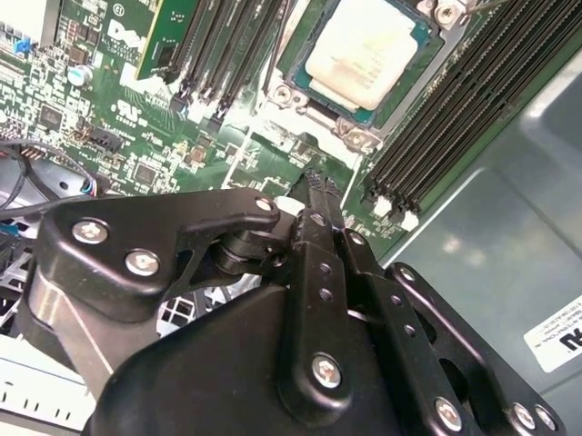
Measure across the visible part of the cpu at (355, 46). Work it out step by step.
Physical size ≈ 4.3 cm
Edges: (325, 27), (401, 74)
Apparent size = √((401 - 325)² + (74 - 27)²) = 89 px
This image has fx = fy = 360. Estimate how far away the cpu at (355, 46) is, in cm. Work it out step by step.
Depth = focal length × physical size / apparent size = 360 × 4.3 / 89 = 17.4 cm
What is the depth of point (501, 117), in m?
0.191
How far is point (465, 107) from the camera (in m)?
0.189
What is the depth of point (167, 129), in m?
0.204
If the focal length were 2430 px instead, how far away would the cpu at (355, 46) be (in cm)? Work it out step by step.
Depth = focal length × physical size / apparent size = 2430 × 4.3 / 89 = 117.4 cm
